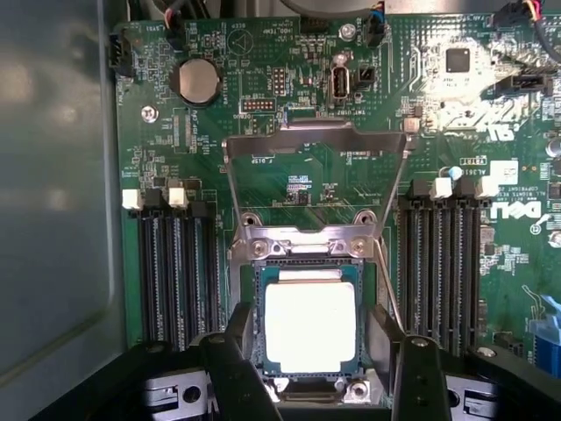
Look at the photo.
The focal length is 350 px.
- The chip at (x=457, y=56) — how wide is it in reality, in inches? Digits only.
= 0.4
- What's the spatial distance between the chip at (x=457, y=56) and the motherboard at (x=223, y=107), in inches? Digits only.
= 4.4
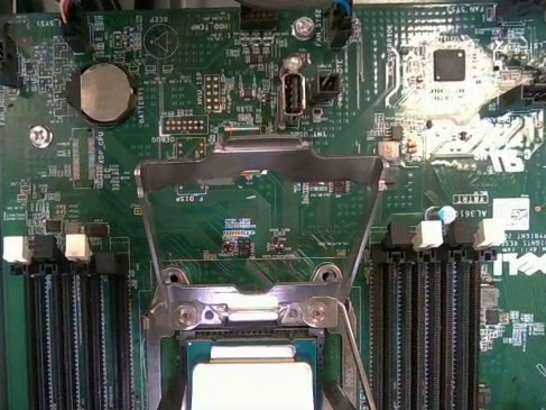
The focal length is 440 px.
- What's the spatial distance between the chip at (x=451, y=63) and the motherboard at (x=451, y=94), in inches? Digits only.
= 0.4
